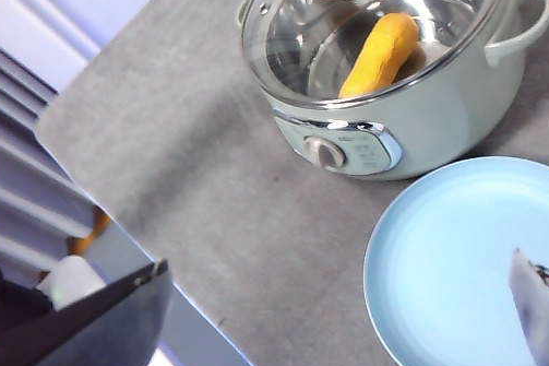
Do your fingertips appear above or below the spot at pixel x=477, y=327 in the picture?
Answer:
Above
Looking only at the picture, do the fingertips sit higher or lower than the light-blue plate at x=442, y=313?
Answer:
Higher
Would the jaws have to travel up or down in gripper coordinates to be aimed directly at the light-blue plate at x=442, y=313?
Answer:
Down
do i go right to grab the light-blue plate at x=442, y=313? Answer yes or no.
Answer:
Yes
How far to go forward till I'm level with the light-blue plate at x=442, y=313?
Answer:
Roughly 0.22 m
